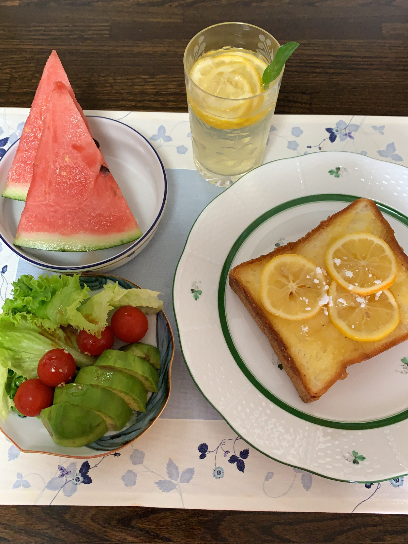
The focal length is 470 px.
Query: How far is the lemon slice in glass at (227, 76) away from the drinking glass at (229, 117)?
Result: about 1.5 inches
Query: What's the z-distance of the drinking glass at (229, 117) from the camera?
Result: about 13.6 inches
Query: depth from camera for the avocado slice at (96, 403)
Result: about 12.3 inches
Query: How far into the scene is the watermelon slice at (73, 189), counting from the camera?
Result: about 15.0 inches
